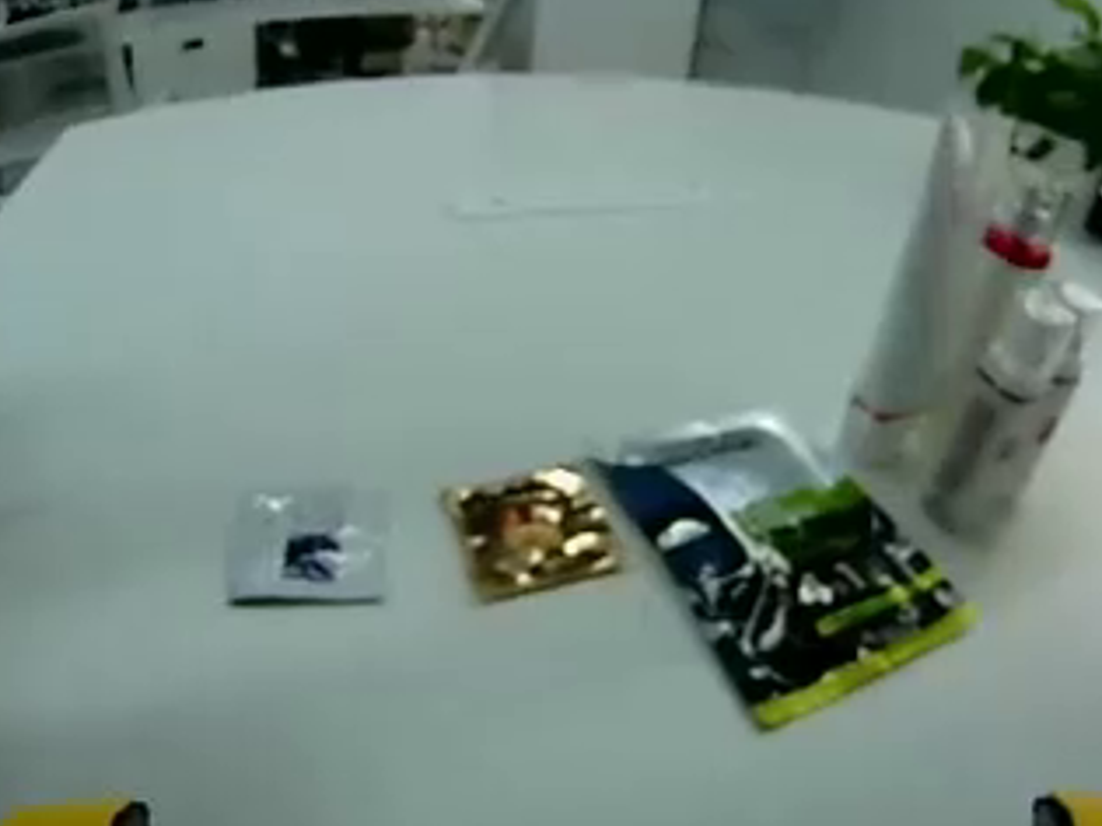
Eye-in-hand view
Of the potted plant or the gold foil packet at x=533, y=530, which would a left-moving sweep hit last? the gold foil packet
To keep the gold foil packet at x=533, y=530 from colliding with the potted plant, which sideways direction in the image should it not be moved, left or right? right
